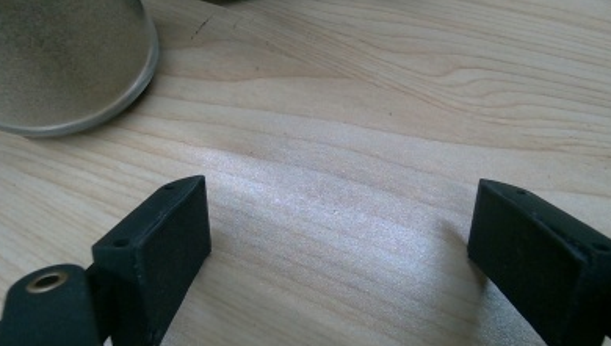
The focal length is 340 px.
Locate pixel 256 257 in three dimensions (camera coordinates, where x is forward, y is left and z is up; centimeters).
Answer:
(13.9, 2.0, -3.4)

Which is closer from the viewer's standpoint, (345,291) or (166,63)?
(345,291)

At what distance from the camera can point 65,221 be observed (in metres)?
0.149

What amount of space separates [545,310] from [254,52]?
172 mm

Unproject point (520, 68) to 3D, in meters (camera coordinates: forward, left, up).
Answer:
(0.178, -0.115, 0.056)

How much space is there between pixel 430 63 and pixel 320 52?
6.0 centimetres

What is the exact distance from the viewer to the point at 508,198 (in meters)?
0.084

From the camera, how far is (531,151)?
0.155m

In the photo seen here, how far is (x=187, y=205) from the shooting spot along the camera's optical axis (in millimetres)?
88

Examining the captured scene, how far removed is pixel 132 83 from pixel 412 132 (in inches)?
5.45

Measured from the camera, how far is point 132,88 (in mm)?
167

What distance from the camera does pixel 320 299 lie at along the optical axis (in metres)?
0.130

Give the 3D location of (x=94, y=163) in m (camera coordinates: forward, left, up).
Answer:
(0.161, 0.100, 0.004)

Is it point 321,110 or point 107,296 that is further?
point 321,110

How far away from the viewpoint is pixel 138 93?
0.169 m

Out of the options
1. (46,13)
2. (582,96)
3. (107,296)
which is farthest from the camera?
(582,96)

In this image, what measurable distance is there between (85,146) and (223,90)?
0.072 metres

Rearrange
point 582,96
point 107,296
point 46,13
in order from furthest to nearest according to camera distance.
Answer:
1. point 582,96
2. point 46,13
3. point 107,296

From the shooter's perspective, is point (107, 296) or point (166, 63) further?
point (166, 63)

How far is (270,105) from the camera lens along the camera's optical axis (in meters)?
0.173

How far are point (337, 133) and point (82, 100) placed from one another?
0.387 feet

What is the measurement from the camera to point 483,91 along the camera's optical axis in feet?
0.564

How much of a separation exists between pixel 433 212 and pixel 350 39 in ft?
0.353
